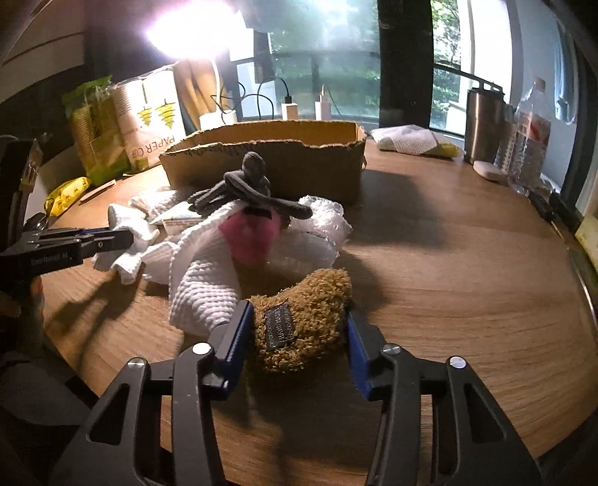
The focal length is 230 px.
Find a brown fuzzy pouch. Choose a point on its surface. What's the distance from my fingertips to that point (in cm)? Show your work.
Where the fingertips would meet: pixel (297, 307), depth ≈ 12.9 cm
Brown fuzzy pouch: pixel (299, 323), depth ≈ 10.0 cm
Forward = object depth - fingertip depth = 10.0 - 12.9 = -2.9 cm
Right of the fingertips ≈ 0.1 cm
Down from the fingertips ≈ -0.1 cm
Distance = √(forward² + right² + down²) = √((-2.9)² + 0.1² + (-0.1)²) = 2.9 cm
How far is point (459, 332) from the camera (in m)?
0.12
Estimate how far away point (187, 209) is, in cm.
20.9
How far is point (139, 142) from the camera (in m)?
0.37
